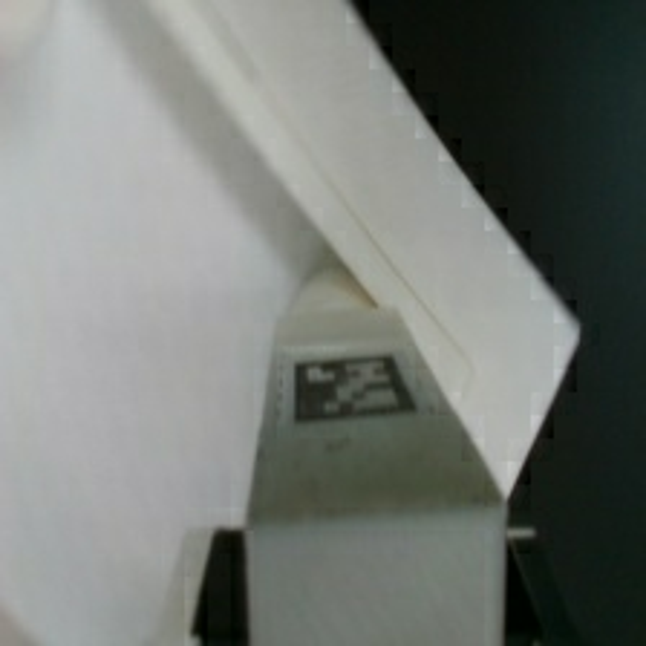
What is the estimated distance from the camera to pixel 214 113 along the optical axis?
13.3cm

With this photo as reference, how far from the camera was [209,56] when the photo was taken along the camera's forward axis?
10.6 centimetres

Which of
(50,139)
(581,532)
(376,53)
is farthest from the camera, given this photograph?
(581,532)

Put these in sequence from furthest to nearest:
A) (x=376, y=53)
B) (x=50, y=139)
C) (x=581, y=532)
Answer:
(x=581, y=532) → (x=50, y=139) → (x=376, y=53)

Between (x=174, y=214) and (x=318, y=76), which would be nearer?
(x=318, y=76)

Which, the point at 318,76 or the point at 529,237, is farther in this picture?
the point at 529,237

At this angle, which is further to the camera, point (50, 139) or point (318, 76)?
point (50, 139)

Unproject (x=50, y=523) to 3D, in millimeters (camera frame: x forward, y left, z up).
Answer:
(149, 90, -38)

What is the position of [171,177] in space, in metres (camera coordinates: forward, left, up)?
(0.135, 0.046, 0.023)

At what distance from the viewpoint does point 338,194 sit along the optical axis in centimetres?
11.2

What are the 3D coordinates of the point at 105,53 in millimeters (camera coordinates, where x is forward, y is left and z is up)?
(130, 63, 42)

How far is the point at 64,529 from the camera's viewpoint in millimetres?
149

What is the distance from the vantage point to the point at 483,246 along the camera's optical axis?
0.115 meters

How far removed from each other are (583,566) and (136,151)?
0.165 meters

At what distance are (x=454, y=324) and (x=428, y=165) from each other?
24mm

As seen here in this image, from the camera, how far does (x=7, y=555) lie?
0.492 feet

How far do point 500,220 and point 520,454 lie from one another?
0.139 ft

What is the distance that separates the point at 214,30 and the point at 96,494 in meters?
0.095

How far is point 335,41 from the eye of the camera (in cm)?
10.7

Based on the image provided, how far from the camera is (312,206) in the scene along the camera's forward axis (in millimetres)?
112

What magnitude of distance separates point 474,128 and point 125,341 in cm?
11.3

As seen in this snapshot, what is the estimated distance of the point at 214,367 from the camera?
0.143 meters

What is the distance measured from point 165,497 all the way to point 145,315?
1.36 inches
